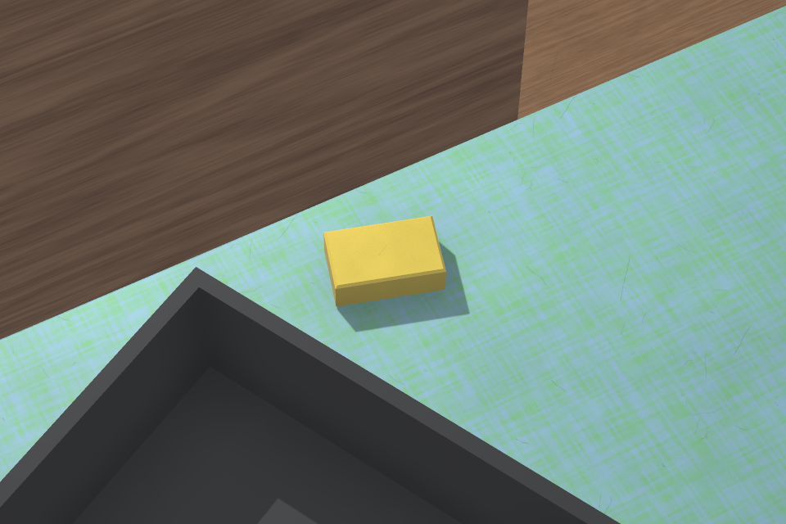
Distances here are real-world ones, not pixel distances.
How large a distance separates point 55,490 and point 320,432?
135 millimetres

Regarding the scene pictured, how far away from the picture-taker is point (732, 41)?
110.5 centimetres

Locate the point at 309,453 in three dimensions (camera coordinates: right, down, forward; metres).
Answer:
(-0.040, 0.093, 0.954)

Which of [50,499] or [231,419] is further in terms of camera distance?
[231,419]

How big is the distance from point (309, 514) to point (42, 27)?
1.641 ft

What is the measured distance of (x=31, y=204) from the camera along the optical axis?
4.737 feet

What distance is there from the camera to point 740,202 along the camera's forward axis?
104.3 centimetres

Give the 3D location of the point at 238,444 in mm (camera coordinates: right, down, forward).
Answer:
(-75, 88, 957)

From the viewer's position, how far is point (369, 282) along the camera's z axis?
99.2cm

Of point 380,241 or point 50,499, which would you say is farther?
point 380,241

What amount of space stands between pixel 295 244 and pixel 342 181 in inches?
23.53

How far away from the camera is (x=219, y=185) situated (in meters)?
1.541

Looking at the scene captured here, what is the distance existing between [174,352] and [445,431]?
14.3 centimetres

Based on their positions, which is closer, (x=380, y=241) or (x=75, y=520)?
(x=75, y=520)

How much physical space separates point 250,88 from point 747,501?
63.9 centimetres

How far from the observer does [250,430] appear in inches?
37.84

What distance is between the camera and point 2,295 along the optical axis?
1511mm

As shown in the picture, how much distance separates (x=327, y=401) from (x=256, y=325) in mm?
50

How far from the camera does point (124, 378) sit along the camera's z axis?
901 millimetres

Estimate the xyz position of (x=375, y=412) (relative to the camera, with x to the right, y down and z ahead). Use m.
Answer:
(-0.008, 0.069, 0.903)

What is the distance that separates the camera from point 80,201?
4.821 ft
